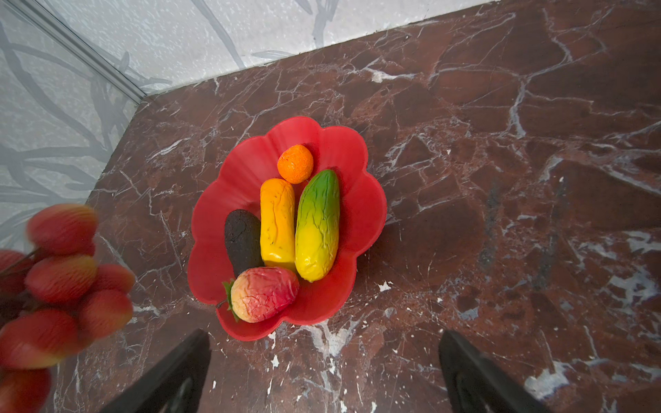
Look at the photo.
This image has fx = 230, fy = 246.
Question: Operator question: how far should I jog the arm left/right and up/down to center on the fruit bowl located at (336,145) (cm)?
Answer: 2.1 centimeters right, 2.1 centimeters up

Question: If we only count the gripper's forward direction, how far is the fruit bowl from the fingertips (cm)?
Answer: approximately 23.2 centimeters

